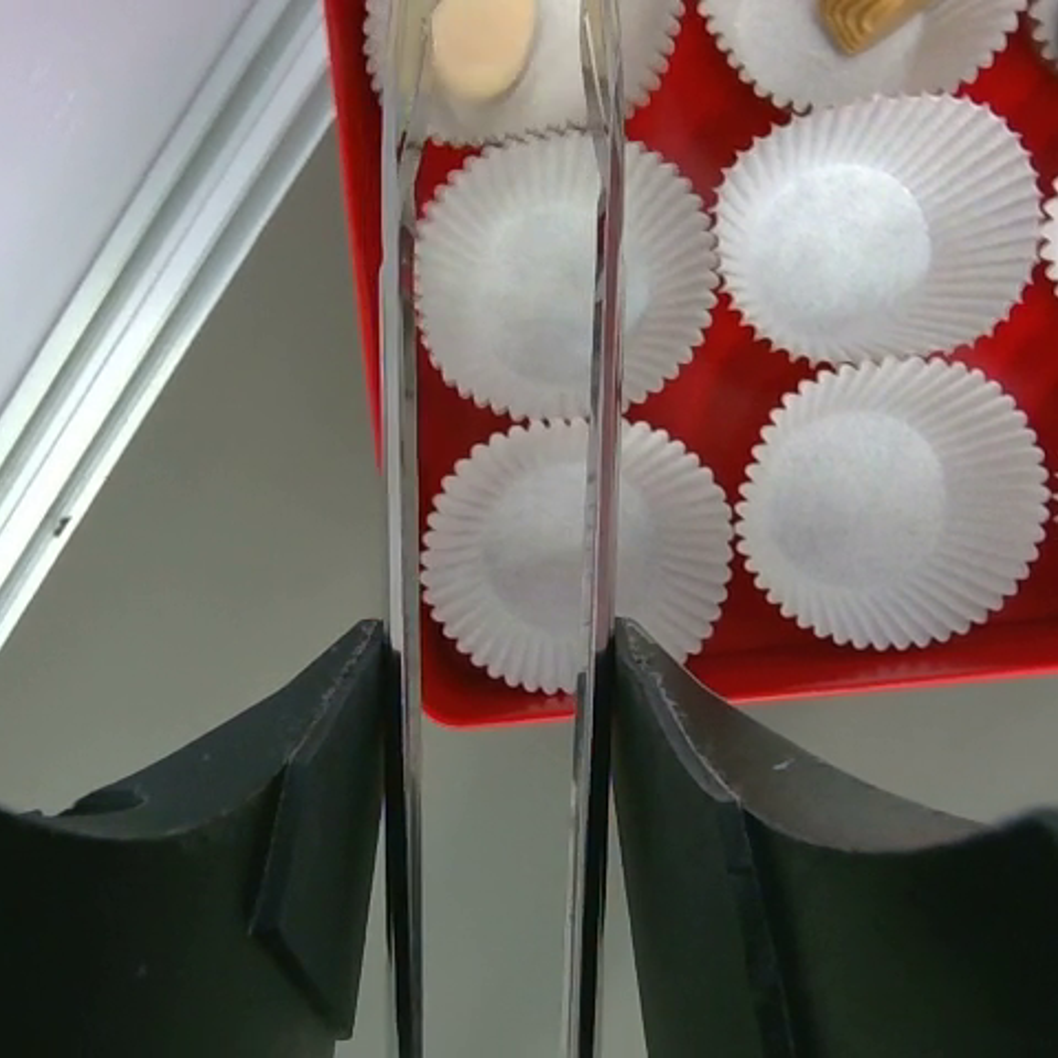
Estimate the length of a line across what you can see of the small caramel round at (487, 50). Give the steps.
Actual size ≈ 2.4 cm
Endpoints: (433, 50), (530, 50)
Size in pixels = 530 - 433 = 97 px
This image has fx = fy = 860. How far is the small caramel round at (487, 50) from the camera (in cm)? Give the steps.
Distance = focal length * actual size / size in pixels = 860 * 2.4 / 97 = 21.3 cm
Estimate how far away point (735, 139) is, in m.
0.234
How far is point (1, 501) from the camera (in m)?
0.288
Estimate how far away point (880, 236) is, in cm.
21.0
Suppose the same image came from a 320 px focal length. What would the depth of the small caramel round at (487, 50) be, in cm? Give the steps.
Distance = focal length * actual size / size in pixels = 320 * 2.4 / 97 = 7.9 cm
